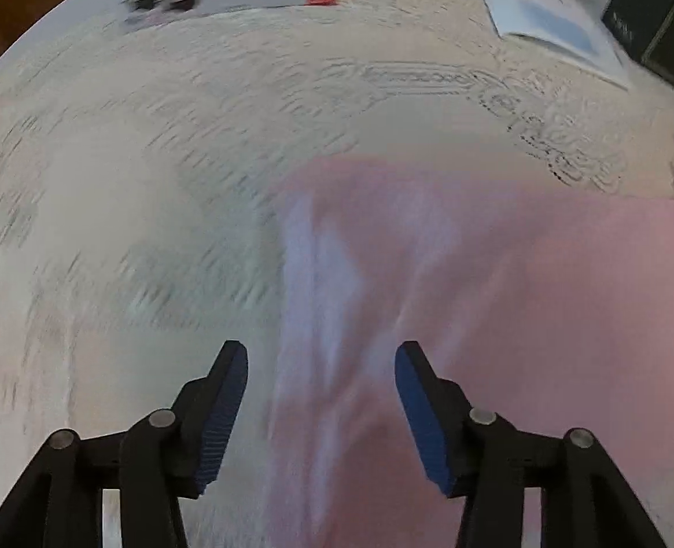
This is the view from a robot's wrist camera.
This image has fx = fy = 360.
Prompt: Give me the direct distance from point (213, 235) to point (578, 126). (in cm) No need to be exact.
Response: 27 cm or so.

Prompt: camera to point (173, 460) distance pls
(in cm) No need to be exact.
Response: 7 cm, roughly.

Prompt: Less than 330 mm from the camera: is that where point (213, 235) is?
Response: Yes

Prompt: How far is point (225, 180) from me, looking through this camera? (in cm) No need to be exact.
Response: Around 19 cm.

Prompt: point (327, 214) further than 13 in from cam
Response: No

